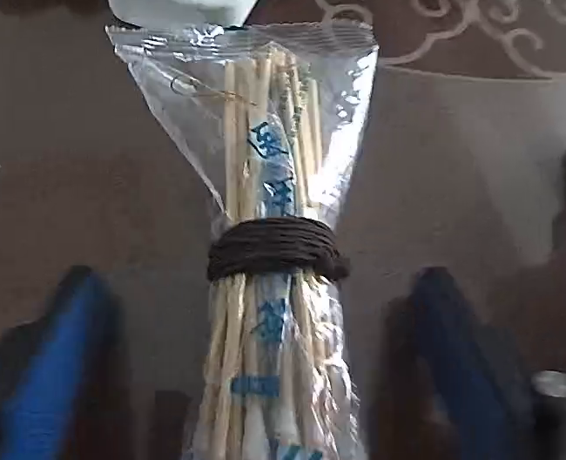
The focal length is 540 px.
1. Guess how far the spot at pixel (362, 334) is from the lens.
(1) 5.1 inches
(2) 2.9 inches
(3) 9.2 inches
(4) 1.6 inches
1
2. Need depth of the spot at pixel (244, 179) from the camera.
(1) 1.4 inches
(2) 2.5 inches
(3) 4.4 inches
3
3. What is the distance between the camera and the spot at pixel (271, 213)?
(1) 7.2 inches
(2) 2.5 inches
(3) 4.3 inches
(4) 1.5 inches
3
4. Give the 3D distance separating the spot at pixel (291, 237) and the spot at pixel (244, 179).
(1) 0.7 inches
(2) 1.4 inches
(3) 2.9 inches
1
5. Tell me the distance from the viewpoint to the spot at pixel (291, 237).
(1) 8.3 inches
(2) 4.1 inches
2
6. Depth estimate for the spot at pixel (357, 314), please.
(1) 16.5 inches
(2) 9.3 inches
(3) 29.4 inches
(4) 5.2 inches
4
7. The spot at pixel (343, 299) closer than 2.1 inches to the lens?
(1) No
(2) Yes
1
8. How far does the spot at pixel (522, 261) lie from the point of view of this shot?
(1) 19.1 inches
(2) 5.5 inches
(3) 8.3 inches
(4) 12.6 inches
2
